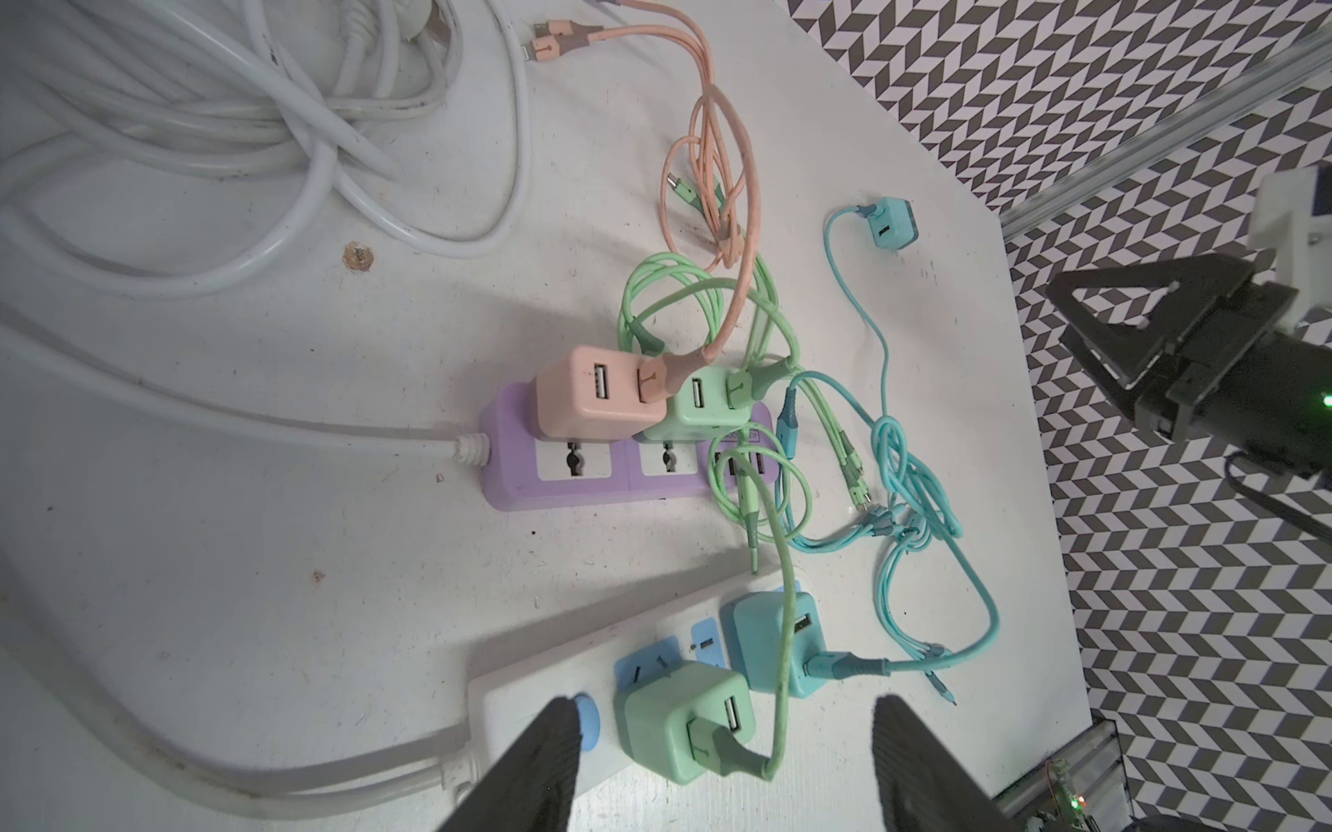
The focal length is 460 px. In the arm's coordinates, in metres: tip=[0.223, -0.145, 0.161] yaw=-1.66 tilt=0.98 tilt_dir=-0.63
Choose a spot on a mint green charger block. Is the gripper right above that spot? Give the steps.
Mint green charger block: pixel (677, 720)
Where the gripper would land: (531, 676)
Gap right in the image: about 0.041 m
Gap up in the image: about -0.012 m
Image right, in the arm's axes = (cos(yaw), sin(yaw)) = (cos(-1.66), sin(-1.66)) = (-0.089, -0.996)
Image up, in the arm's axes = (-sin(yaw), cos(yaw)) = (0.996, -0.089)
Move = gap right * image right + gap up * image up = 0.041 * (-0.089, -0.996) + (-0.012) * (0.996, -0.089) = (-0.016, -0.040) m
Goal = tip + move = (0.223, -0.145) + (-0.016, -0.040) = (0.207, -0.185) m
Distance to move = sqrt((-0.016)^2 + (-0.040)^2) = 0.043 m
Lined up (within 0.02 m)? 0.043 >= 0.02, so no
